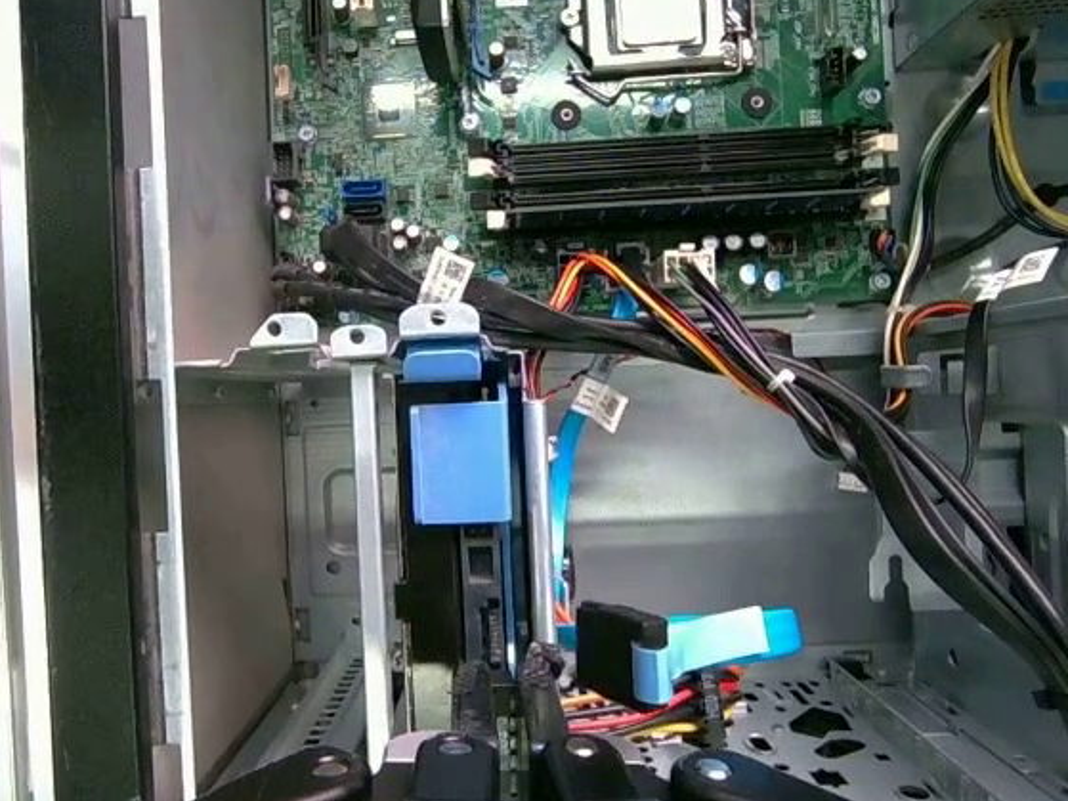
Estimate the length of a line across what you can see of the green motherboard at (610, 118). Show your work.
Real size ≈ 24.3 cm
Edges: (274, 118), (887, 118)
Apparent size = 887 − 274 = 613 px
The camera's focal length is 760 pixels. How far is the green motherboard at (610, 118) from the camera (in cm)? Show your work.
Distance = focal length × real size ÷ apparent size = 760 × 24.3 ÷ 613 = 30.1 cm
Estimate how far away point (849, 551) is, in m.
0.312
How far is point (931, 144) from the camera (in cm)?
28.8
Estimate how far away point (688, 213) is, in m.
0.279
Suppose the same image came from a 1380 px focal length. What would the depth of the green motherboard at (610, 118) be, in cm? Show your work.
Distance = focal length × real size ÷ apparent size = 1380 × 24.3 ÷ 613 = 54.7 cm
